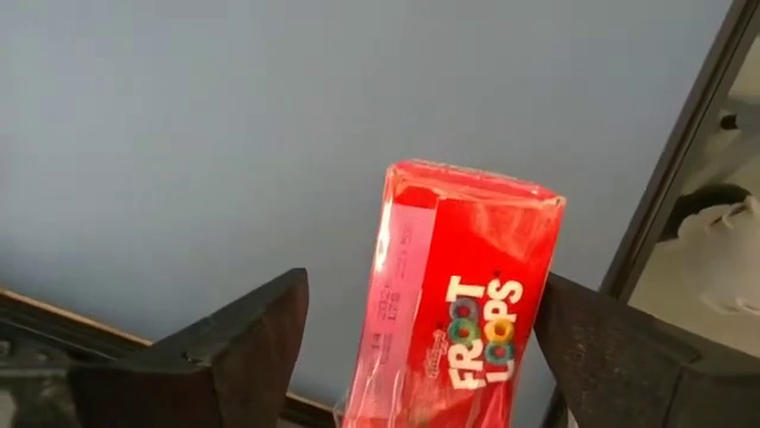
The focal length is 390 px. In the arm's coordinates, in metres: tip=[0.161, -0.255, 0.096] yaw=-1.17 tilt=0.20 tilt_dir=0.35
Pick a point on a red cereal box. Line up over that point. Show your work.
Red cereal box: pixel (468, 232)
Going straight down, the gripper lands at: (419, 284)
Gap right in the image ≈ 0.009 m
Gap up in the image ≈ 0.019 m
Image right, in the arm's axes = (cos(yaw), sin(yaw)) = (cos(-1.17), sin(-1.17)) = (0.390, -0.921)
Image up, in the arm's axes = (-sin(yaw), cos(yaw)) = (0.921, 0.390)
Move = gap right × image right + gap up × image up = 0.009 × (0.390, -0.921) + 0.019 × (0.921, 0.390) = (0.021, -0.001) m
Goal = tip + move = (0.161, -0.255) + (0.021, -0.001) = (0.182, -0.256) m
Length of the move = √(0.021² + (-0.001)²) = 0.021 m
Already lined up (within 0.02 m)? 0.021 ≥ 0.02, so no
